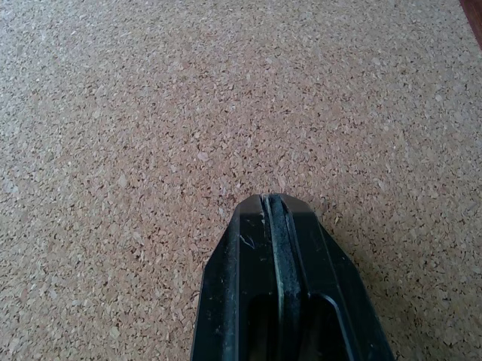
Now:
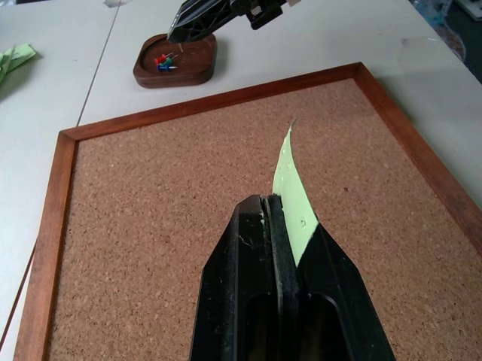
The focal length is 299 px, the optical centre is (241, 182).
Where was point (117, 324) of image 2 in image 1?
[33, 34]
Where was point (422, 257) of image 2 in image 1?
[393, 19]
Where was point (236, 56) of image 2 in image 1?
out of view
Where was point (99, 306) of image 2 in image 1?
[20, 19]
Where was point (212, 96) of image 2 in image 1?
out of view
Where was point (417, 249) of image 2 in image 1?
[392, 11]
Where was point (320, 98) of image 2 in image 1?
out of view
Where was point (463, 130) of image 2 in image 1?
out of view
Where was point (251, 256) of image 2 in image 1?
on the gripper
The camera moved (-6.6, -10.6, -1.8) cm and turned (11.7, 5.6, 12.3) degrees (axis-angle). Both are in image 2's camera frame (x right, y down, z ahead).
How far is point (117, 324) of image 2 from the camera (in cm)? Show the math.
In image 1: (33, 34)
Lens distortion: small
Without the rotation = (33, 34) rotated by (-11.7, -5.6, -12.3) degrees = (-20, 145)
Disparity in y = 145 - 324 = -179 px
Pixels from centre = 145 - 182 = -37 px
Depth = (focal length * move down - pixels from centre * move ahead) / disparity = (299 * (-10.6) - (-37) * (-1.8)) / (-179) = (-3169.4 - 66.6) / (-179) = -3236 / (-179) = 18.1 cm
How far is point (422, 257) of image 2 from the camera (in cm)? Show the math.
In image 1: (393, 19)
Lens distortion: small
Without the rotation = (393, 19) rotated by (-11.7, -5.6, -12.3) degrees = (320, 74)
Disparity in y = 74 - 257 = -183 px
Pixels from centre = 74 - 182 = -108 px
Depth = (focal length * move down - pixels from centre * move ahead) / disparity = (299 * (-10.6) - (-108) * (-1.8)) / (-183) = (-3169.4 - 194.4) / (-183) = -3363.8 / (-183) = 18.4 cm
